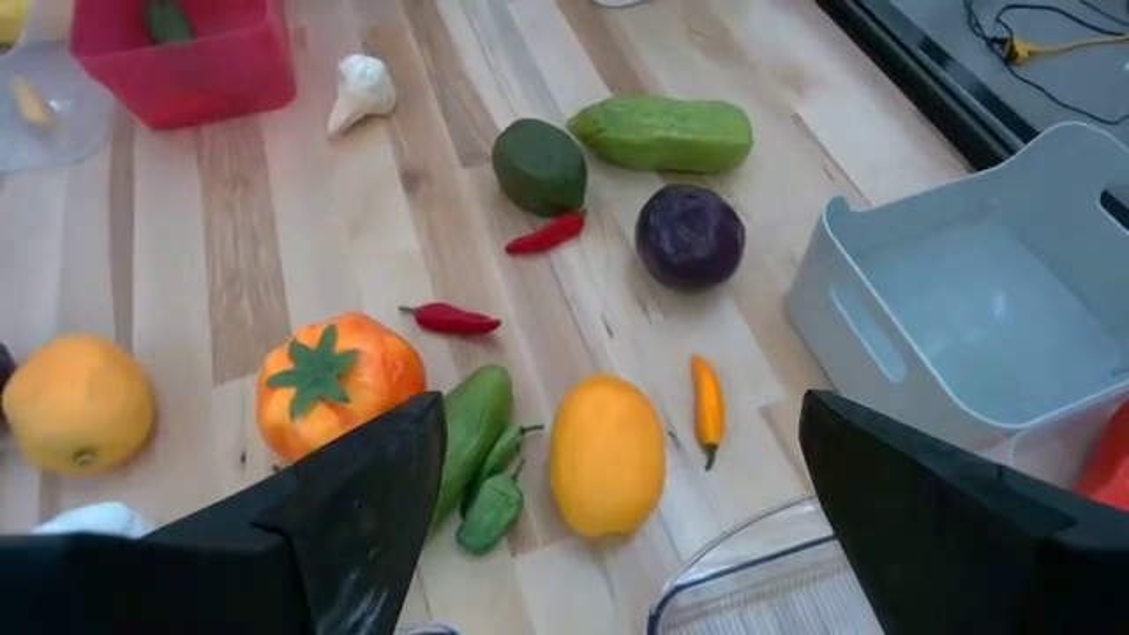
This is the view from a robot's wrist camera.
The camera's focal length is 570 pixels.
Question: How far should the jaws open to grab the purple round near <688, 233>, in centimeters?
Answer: 6.3 centimeters

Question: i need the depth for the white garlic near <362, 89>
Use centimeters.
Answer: 41.0 centimeters

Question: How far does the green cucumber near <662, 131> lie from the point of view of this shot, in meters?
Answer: 0.382 meters

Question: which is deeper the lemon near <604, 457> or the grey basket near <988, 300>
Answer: The grey basket

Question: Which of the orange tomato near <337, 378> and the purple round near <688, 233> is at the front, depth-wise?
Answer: The orange tomato

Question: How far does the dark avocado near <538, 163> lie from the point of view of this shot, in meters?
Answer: 0.363 meters

